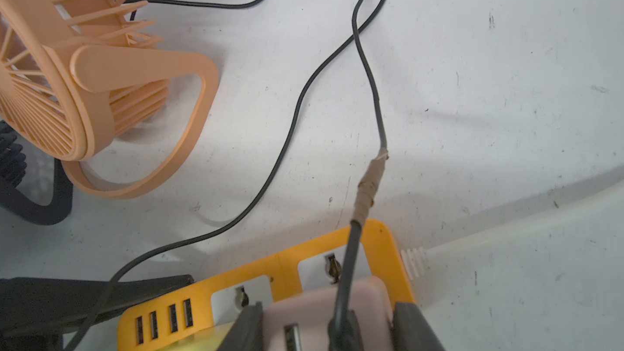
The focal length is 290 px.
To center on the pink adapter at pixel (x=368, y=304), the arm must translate right.
